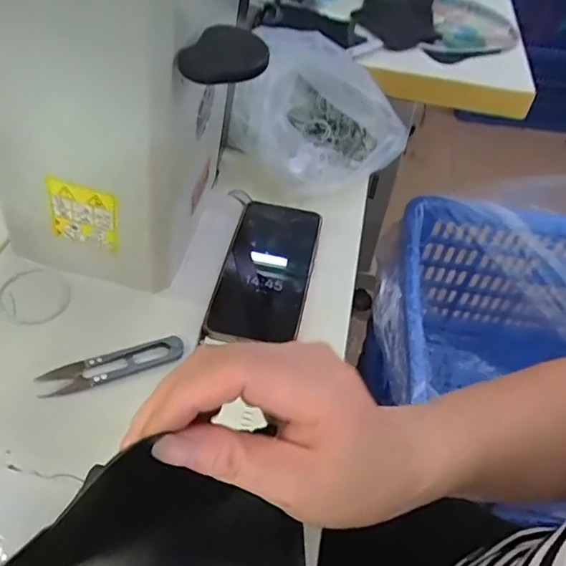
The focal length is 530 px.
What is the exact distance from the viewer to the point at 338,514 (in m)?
0.220

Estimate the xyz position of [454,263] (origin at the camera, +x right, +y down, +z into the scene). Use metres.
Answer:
(0.310, -0.036, 0.952)

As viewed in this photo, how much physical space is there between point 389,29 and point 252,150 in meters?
0.465

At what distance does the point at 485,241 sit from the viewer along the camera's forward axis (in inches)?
33.19

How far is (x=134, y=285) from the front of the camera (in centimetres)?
43.1

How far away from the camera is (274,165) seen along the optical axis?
52.0cm

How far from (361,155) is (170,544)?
43.7 centimetres

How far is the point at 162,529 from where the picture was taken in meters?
0.286

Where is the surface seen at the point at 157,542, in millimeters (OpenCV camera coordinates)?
(-67, 140, 284)

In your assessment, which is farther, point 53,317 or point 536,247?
point 536,247

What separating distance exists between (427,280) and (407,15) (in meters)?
0.443

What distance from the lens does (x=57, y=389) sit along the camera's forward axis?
1.214ft

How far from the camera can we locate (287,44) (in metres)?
0.546

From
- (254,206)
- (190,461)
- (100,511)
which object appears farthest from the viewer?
(254,206)

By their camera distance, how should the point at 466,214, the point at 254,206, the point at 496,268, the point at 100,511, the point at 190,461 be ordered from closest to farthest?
the point at 190,461, the point at 100,511, the point at 254,206, the point at 466,214, the point at 496,268

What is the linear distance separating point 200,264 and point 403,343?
0.311 m

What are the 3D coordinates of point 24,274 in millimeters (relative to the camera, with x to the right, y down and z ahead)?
(-207, -7, 423)

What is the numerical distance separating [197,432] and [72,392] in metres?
0.205

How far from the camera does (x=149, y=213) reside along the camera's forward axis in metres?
0.370

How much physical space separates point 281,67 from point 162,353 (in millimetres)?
327

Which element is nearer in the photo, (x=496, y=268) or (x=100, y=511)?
(x=100, y=511)

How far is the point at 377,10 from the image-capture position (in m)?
0.804

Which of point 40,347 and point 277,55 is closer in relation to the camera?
point 40,347
